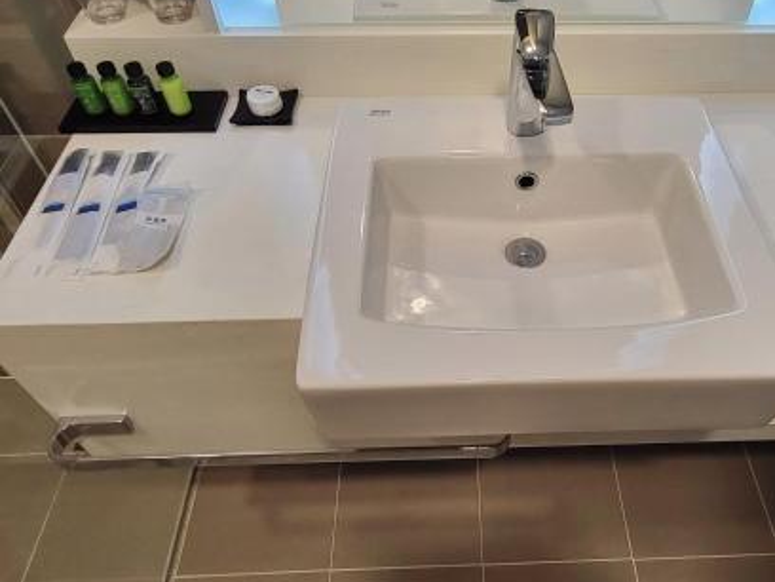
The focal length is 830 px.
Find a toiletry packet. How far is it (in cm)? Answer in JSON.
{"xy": [152, 229], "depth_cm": 100.5}
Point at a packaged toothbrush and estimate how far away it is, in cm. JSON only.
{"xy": [88, 215], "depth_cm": 101.9}
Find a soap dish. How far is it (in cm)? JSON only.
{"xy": [266, 120], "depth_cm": 115.1}
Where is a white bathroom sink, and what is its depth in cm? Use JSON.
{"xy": [542, 276], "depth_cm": 106.4}
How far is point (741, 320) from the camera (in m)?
0.877
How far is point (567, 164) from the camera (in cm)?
107.7
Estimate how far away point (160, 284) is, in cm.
96.8
